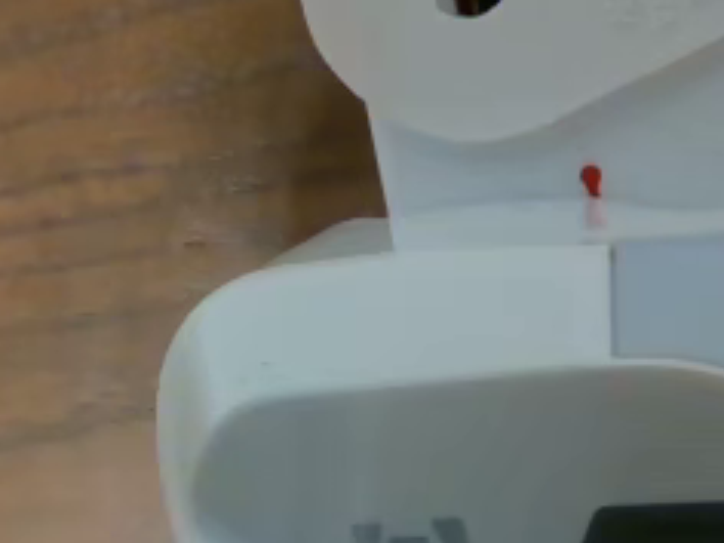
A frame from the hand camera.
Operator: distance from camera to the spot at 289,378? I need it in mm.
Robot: 74
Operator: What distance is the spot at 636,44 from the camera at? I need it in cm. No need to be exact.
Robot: 9
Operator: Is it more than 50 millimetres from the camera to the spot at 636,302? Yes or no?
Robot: yes
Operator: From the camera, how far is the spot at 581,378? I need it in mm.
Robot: 64
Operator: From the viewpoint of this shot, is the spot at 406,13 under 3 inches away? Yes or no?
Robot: no
